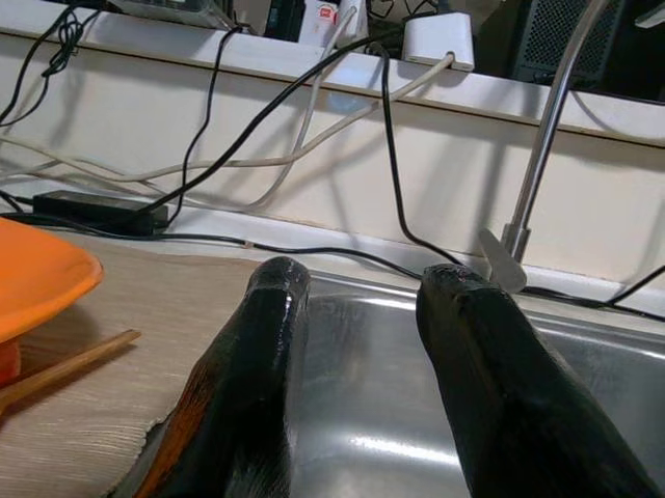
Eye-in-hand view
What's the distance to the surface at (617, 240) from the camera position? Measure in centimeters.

49.8 cm

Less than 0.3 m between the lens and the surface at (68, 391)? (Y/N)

Y

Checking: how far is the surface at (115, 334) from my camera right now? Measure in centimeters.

25.4 cm

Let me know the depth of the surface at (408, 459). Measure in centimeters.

43.1 cm

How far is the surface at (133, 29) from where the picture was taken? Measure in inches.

18.0 in

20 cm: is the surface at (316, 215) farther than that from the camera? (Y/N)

Y

